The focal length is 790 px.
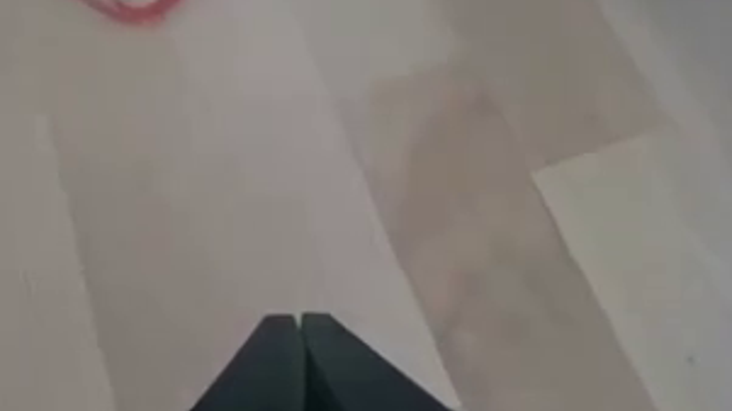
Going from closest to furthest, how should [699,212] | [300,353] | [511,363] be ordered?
[300,353]
[511,363]
[699,212]

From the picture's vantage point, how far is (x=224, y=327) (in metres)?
0.23

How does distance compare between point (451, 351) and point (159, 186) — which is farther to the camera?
point (159, 186)

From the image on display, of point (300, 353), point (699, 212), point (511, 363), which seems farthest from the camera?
point (699, 212)

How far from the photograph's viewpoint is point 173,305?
23.4 centimetres

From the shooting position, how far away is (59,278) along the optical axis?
23.6cm

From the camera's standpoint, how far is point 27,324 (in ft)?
0.75

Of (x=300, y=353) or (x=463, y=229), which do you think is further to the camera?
(x=463, y=229)

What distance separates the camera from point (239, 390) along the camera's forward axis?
81 millimetres

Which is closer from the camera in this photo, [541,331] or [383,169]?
[541,331]

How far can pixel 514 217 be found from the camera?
249mm

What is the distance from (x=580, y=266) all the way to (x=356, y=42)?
0.339 ft

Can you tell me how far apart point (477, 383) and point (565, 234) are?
53 mm

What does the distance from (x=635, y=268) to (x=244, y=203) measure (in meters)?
0.12

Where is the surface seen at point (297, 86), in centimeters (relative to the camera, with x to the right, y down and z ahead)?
(-2.4, -4.0, 26.8)

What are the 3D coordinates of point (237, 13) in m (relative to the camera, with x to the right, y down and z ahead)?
(-0.047, -0.069, 0.282)

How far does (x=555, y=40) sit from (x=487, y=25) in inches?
0.87

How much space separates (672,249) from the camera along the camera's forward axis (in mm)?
246

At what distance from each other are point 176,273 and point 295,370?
15.8 centimetres

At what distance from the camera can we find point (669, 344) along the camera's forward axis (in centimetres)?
23.3

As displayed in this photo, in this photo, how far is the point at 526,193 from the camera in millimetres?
253

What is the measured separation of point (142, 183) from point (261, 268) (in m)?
0.05

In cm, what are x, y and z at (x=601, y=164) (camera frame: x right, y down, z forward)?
(6.9, -1.2, 25.7)
